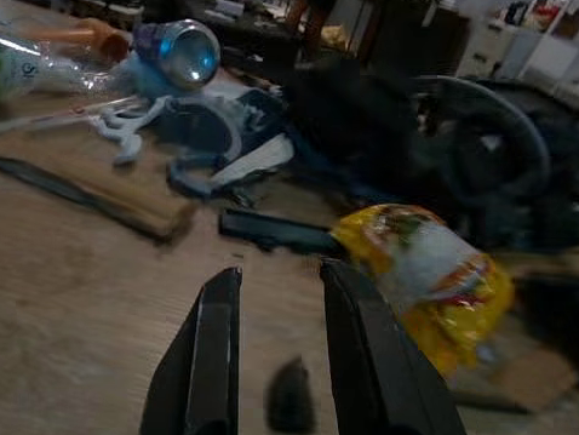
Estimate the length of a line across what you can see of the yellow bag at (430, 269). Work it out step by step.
Physical size: about 8.8 cm
Opposite edges: (381, 205), (484, 338)
Apparent size = sqrt((484 - 381)^2 + (338 - 205)^2) = 168 px
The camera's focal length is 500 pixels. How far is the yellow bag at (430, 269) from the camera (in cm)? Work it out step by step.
Depth = focal length * physical size / apparent size = 500 * 8.8 / 168 = 26.2 cm
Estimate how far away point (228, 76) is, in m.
0.636
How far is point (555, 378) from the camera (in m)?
0.255
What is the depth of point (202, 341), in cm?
7.9
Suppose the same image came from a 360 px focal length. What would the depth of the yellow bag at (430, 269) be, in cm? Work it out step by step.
Depth = focal length * physical size / apparent size = 360 * 8.8 / 168 = 18.9 cm
